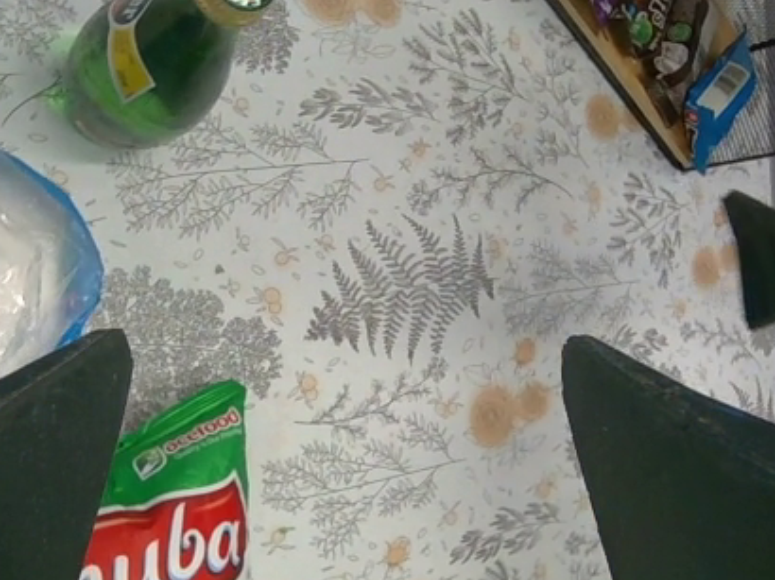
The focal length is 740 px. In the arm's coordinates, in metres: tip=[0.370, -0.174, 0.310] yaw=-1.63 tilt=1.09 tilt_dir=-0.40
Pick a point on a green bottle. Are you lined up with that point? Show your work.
Green bottle: pixel (148, 63)
Where the gripper would land, going straight down: (56, 345)
Gap right in the image ~ 0.006 m
Gap up in the image ~ 0.113 m
Image right, in the arm's axes = (cos(yaw), sin(yaw)) = (cos(-1.63), sin(-1.63)) = (-0.059, -0.998)
Image up, in the arm's axes = (-sin(yaw), cos(yaw)) = (0.998, -0.059)
Move = gap right * image right + gap up * image up = 0.006 * (-0.059, -0.998) + 0.113 * (0.998, -0.059) = (0.112, -0.013) m
Target = tip + move = (0.370, -0.174) + (0.112, -0.013) = (0.482, -0.187) m
Distance to move = sqrt(0.112**2 + (-0.013)**2) = 0.113 m
Lined up (within 0.02 m)? 0.113 >= 0.02, so no
